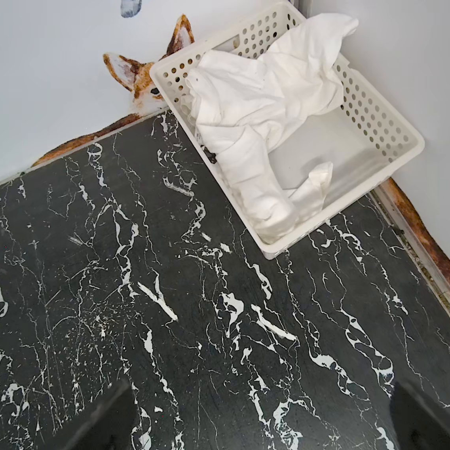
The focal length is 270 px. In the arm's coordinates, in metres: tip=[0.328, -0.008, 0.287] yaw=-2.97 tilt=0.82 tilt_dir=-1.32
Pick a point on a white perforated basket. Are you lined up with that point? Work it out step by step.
White perforated basket: at (363, 135)
Where the gripper would land, going straight down: (280, 358)
Error right in the picture: about 0.132 m
Error up in the picture: about 0.302 m
Picture right, in the arm's axes = (cos(yaw), sin(yaw)) = (cos(-2.97), sin(-2.97)) = (-0.985, -0.171)
Picture up, in the arm's axes = (-sin(yaw), cos(yaw)) = (0.171, -0.985)
Move = error right * picture right + error up * picture up = 0.132 * (-0.985, -0.171) + 0.302 * (0.171, -0.985) = (-0.078, -0.320) m
New position = tip + move = (0.328, -0.008) + (-0.078, -0.320) = (0.250, -0.328) m
Distance to move = sqrt((-0.078)^2 + (-0.320)^2) = 0.329 m
Lined up (within 0.02 m)? 0.329 >= 0.02, so no
